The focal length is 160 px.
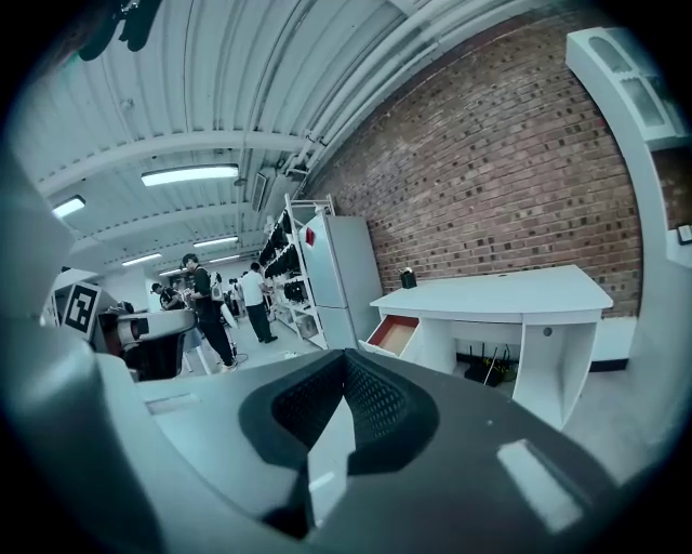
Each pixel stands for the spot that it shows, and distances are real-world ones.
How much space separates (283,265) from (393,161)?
5.935 ft

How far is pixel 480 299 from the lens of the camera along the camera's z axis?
2.127 feet

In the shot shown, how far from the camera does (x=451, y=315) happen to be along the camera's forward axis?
65.9cm

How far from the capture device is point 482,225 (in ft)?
2.99

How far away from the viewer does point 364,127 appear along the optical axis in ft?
4.74

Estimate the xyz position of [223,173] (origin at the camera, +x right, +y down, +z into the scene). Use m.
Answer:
(-1.508, -1.225, 1.561)

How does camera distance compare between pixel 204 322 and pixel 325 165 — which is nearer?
pixel 204 322

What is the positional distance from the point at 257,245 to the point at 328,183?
3.75 meters

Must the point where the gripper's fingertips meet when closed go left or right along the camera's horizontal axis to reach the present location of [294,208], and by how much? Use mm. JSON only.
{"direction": "left", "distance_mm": 605}

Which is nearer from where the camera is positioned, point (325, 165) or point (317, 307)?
point (317, 307)

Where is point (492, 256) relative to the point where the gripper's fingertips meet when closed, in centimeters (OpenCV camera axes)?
(102.2, -16.1, 79.3)

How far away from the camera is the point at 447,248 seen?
1.16m

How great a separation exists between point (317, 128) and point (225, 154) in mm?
1364

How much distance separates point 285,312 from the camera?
3.02m

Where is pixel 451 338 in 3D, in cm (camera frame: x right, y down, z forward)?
(80.3, 49.6, 106.2)

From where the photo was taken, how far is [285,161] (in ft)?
7.35

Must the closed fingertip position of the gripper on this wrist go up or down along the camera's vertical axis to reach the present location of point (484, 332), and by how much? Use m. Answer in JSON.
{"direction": "down", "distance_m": 0.380}

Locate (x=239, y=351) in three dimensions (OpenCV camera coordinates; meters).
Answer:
(-1.919, 1.427, 2.501)

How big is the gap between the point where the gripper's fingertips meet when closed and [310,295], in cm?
175.4

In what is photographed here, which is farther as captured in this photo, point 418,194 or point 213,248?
point 213,248

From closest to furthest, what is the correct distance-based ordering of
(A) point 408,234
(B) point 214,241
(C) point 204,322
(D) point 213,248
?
(A) point 408,234 → (C) point 204,322 → (B) point 214,241 → (D) point 213,248

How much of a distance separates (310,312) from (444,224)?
167.7 centimetres

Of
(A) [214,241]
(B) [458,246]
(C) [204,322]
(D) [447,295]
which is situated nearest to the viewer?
(D) [447,295]

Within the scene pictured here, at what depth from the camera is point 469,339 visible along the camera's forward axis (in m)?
1.02

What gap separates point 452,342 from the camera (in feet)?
3.54

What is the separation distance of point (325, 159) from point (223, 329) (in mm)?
2835

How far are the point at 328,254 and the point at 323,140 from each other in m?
1.44
